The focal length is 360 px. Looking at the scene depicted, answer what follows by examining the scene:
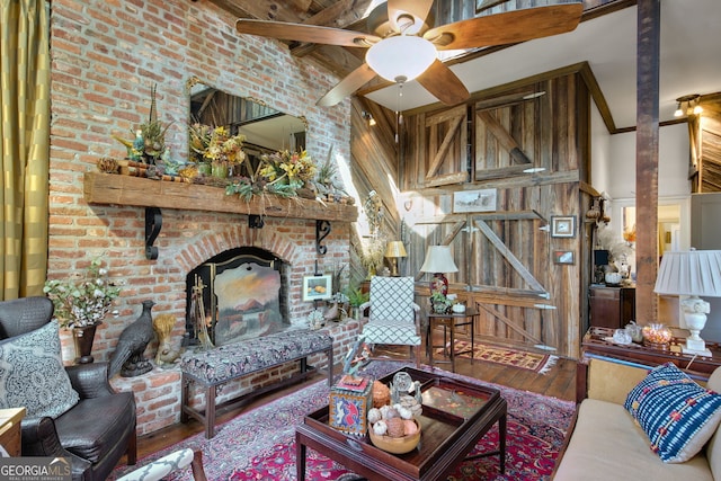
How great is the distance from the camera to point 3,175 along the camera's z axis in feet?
6.93

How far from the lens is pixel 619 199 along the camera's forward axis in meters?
6.04

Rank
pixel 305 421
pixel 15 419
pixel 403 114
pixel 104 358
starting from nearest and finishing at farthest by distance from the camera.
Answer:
pixel 15 419 < pixel 305 421 < pixel 104 358 < pixel 403 114

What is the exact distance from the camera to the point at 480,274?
4.79 meters

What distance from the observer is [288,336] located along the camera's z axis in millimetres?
3135

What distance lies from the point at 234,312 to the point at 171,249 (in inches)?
32.0

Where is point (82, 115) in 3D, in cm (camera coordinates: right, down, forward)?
(-189, -85, 243)

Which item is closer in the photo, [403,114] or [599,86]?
[599,86]

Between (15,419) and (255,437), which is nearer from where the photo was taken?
(15,419)

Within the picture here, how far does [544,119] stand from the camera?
430 cm

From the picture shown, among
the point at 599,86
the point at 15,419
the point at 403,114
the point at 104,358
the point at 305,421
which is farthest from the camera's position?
the point at 403,114

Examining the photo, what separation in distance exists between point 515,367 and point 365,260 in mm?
2207

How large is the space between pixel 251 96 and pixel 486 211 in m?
3.15

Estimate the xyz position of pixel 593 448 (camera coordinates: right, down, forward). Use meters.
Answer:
(1.02, 0.92, 1.58)

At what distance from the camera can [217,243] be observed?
3141mm

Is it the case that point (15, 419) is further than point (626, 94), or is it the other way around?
point (626, 94)

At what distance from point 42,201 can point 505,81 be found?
187 inches

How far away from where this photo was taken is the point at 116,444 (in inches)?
67.9

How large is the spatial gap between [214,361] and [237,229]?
4.08ft

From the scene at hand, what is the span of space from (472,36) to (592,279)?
146 inches

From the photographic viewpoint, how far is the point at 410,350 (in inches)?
153

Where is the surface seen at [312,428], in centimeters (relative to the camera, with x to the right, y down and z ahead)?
(-23, 90, 172)

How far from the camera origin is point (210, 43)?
10.4ft
